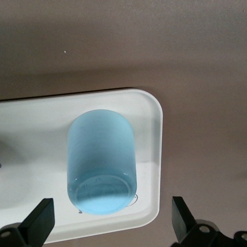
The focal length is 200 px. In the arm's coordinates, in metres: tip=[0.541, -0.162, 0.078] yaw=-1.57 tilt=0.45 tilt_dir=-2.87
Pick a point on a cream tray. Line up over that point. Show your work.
Cream tray: pixel (150, 154)
Spot straight below the gripper: (114, 201)
Error right in the picture ~ 0.053 m
Error up in the picture ~ -0.023 m (measured parallel to the ground, though from here the point appears above the landing spot)
Picture right, in the arm's axes = (cos(yaw), sin(yaw)) = (cos(-1.57), sin(-1.57)) = (0.001, -1.000)
Picture up, in the arm's axes = (-sin(yaw), cos(yaw)) = (1.000, 0.001)
Move = error right * picture right + error up * picture up = 0.053 * (0.001, -1.000) + (-0.023) * (1.000, 0.001) = (-0.023, -0.053) m
Target = tip + move = (0.541, -0.162) + (-0.023, -0.053) = (0.518, -0.215) m
Length of the move = sqrt((-0.023)**2 + (-0.053)**2) = 0.058 m
Lined up to begin with (within 0.02 m)? 0.058 >= 0.02, so no
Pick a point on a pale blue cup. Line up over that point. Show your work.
Pale blue cup: pixel (102, 172)
Spot straight below the gripper: (114, 201)
Error right in the picture ~ -0.007 m
Error up in the picture ~ 0.036 m
Picture right, in the arm's axes = (cos(yaw), sin(yaw)) = (cos(-1.57), sin(-1.57)) = (0.001, -1.000)
Picture up, in the arm's axes = (-sin(yaw), cos(yaw)) = (1.000, 0.001)
Move = error right * picture right + error up * picture up = -0.007 * (0.001, -1.000) + 0.036 * (1.000, 0.001) = (0.036, 0.007) m
Target = tip + move = (0.541, -0.162) + (0.036, 0.007) = (0.577, -0.155) m
Length of the move = sqrt(0.036**2 + 0.007**2) = 0.037 m
Lined up to begin with (within 0.02 m)? 0.037 >= 0.02, so no
